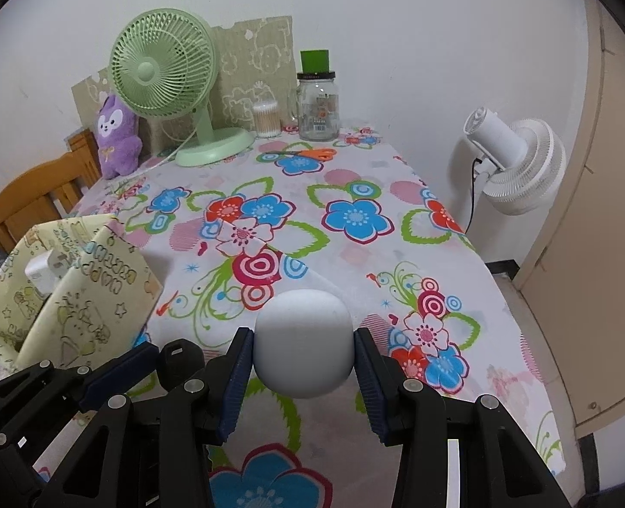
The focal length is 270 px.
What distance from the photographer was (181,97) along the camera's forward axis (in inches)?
13.41

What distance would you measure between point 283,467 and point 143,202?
1.390 feet

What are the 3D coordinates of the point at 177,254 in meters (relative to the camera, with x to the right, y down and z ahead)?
(-0.152, -0.001, 0.273)

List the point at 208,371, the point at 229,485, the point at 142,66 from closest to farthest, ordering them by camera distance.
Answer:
the point at 208,371, the point at 229,485, the point at 142,66

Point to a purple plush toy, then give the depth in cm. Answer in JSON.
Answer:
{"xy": [117, 147], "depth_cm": 44.6}

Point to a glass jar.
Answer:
(318,106)

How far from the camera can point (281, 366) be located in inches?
4.12

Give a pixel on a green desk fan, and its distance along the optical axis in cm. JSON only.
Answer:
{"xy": [163, 72], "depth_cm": 29.1}

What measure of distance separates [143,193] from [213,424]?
46.9 cm

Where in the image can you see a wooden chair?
[34, 197]

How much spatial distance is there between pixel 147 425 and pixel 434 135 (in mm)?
798

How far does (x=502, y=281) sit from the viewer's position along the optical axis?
1.10m

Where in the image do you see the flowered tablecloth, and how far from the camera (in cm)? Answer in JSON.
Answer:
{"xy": [348, 180], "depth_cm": 36.7}

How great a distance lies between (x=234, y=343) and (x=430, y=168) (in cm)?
77.2

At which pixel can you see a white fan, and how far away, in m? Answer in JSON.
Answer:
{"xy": [516, 162], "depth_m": 0.472}

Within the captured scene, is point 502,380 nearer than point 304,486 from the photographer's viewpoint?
No

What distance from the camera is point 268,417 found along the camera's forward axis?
15.1 centimetres

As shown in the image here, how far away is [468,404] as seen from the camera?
6.8 cm

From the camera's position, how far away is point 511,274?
1.09 m

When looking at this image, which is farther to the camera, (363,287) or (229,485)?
(363,287)

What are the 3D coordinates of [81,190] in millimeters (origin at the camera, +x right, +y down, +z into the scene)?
(-717, -214, 578)

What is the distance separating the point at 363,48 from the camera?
46.9 centimetres

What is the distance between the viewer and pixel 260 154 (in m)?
0.46
